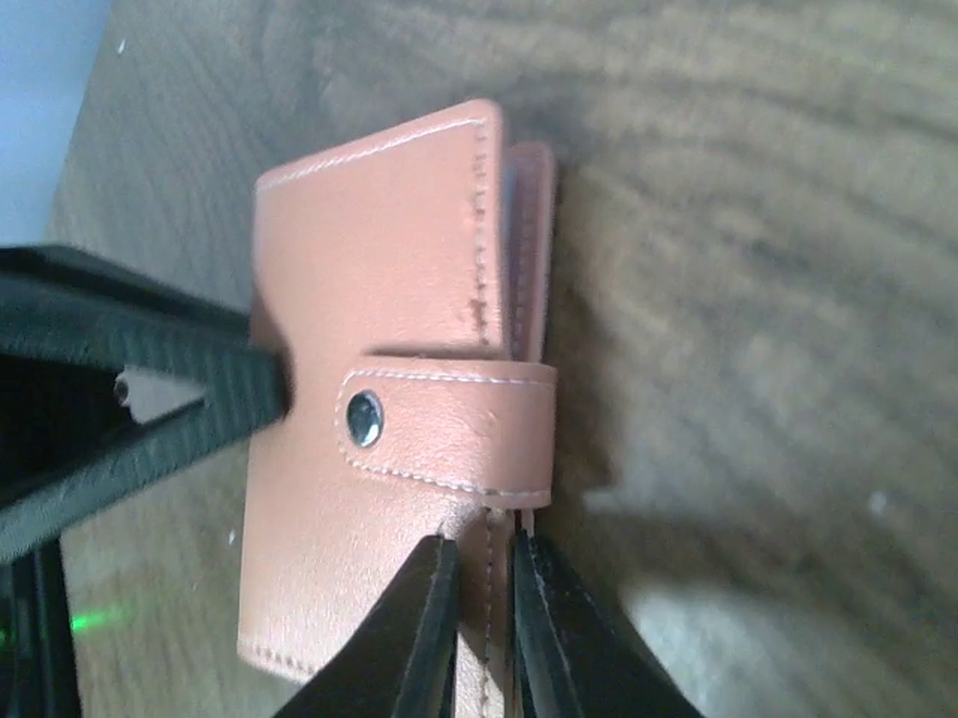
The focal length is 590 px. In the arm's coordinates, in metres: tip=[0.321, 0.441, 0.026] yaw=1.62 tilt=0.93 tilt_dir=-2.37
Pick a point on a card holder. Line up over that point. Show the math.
Card holder: pixel (400, 240)
Going straight down, the gripper lands at: (485, 569)
Error right in the image ≈ -0.009 m
Error up in the image ≈ 0.056 m
Image right, in the arm's axes = (cos(yaw), sin(yaw)) = (cos(1.62), sin(1.62)) = (-0.049, 0.999)
Image up, in the arm's axes = (-sin(yaw), cos(yaw)) = (-0.999, -0.049)
Move = error right × image right + error up × image up = -0.009 × (-0.049, 0.999) + 0.056 × (-0.999, -0.049) = (-0.056, -0.012) m
New position = tip + move = (0.321, 0.441) + (-0.056, -0.012) = (0.265, 0.429) m
Distance to move = √((-0.056)² + (-0.012)²) = 0.057 m
Already lined up (within 0.02 m)? 0.057 ≥ 0.02, so no
